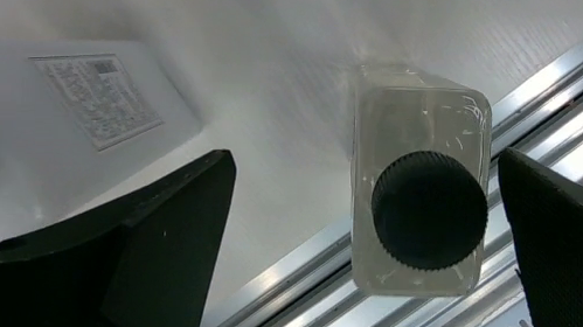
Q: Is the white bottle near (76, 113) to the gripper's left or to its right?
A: left
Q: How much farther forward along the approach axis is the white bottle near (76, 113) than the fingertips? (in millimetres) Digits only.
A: 36
